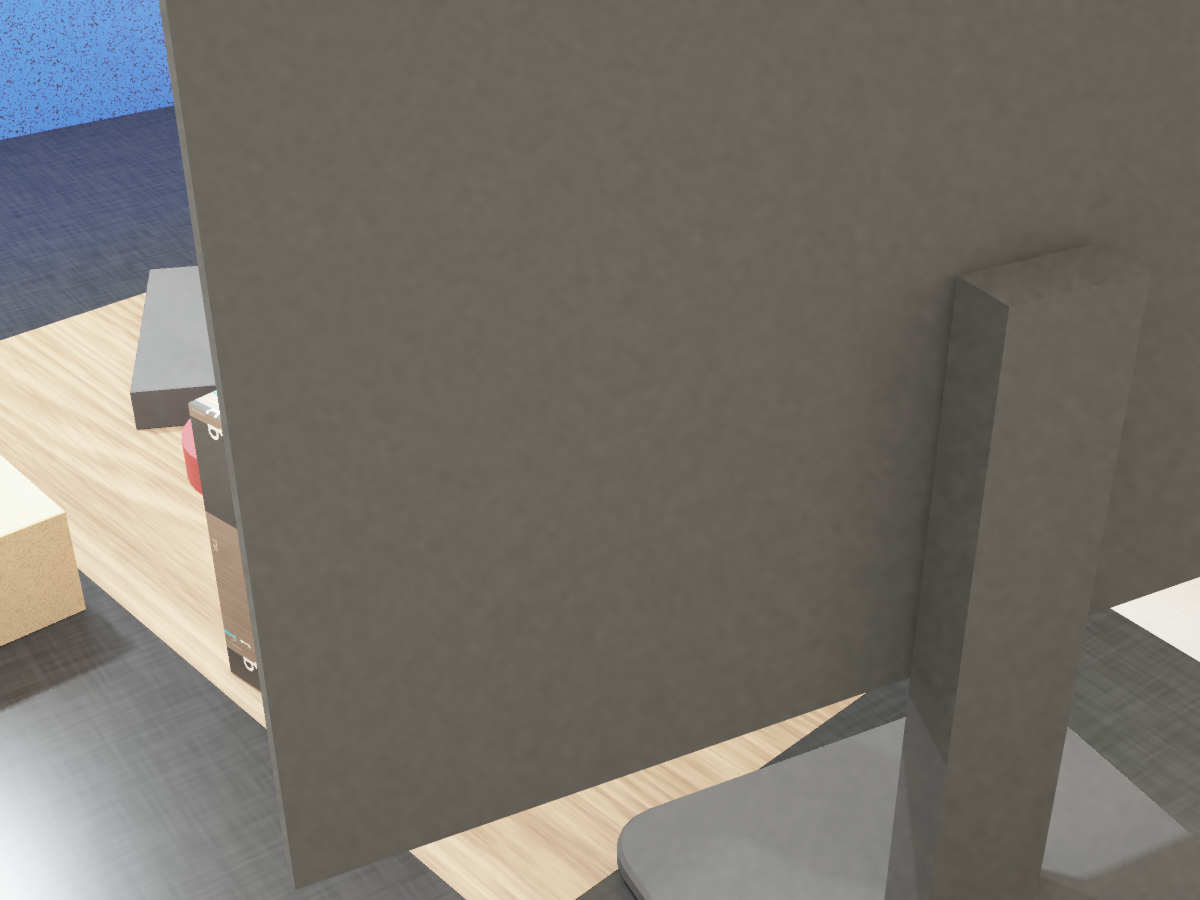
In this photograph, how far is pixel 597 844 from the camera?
0.667 meters

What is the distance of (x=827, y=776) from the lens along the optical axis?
688 mm

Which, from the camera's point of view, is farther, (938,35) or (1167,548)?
(1167,548)

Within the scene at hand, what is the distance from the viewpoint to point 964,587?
0.523 m

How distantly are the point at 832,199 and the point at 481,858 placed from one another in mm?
339

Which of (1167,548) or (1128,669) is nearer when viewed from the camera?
(1167,548)

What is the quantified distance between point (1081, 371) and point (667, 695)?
0.550 feet

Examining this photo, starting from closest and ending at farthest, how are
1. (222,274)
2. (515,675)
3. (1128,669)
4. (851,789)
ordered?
(222,274), (515,675), (851,789), (1128,669)

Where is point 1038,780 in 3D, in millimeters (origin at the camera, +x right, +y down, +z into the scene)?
(163, 123, 589)

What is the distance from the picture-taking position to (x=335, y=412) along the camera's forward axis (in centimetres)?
41.3

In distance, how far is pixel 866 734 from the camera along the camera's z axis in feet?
2.334

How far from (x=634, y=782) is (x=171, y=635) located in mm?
255

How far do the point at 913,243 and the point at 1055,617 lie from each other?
154 millimetres

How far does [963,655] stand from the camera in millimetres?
535

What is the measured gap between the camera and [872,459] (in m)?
0.510

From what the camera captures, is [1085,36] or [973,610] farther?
[973,610]

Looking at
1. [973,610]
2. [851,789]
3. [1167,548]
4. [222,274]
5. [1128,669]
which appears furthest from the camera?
[1128,669]

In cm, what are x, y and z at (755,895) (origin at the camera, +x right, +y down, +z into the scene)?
(6.2, 17.7, 62.9)

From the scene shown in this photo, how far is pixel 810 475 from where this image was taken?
501 millimetres

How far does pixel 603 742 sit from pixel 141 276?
30.57 inches

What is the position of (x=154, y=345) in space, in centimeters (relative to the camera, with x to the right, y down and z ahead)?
(-28.6, -6.7, 101.4)

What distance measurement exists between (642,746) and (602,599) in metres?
0.066

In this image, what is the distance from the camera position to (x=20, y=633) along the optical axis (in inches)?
31.21
